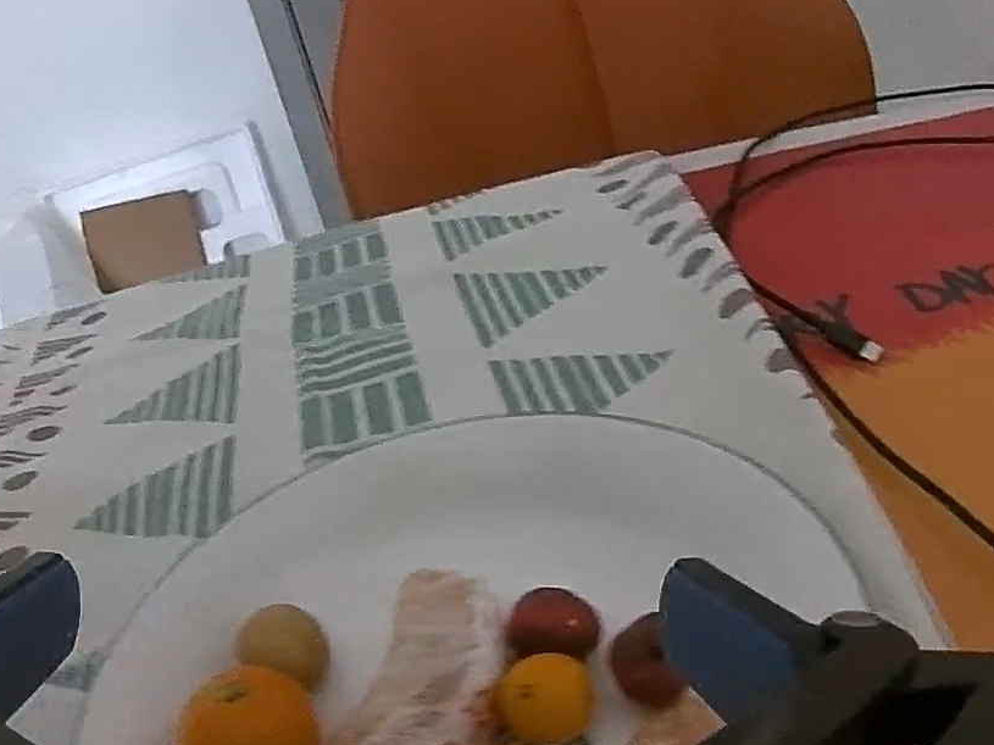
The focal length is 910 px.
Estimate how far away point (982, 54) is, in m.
0.82
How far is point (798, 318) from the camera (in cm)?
35.9
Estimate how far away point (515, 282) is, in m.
0.45
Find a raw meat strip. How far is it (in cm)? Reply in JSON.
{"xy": [427, 666], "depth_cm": 23.7}
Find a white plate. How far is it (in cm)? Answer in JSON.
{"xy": [522, 449], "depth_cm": 28.8}
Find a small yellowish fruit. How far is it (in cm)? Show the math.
Pixel: (284, 637)
Edges: (242, 625), (329, 659)
Size in pixels = √((329 - 242)² + (659 - 625)²) = 93 px
Actual size ≈ 2.8 cm
Distance = focal length · actual size / size in pixels = 910 · 2.8 / 93 = 27.4 cm
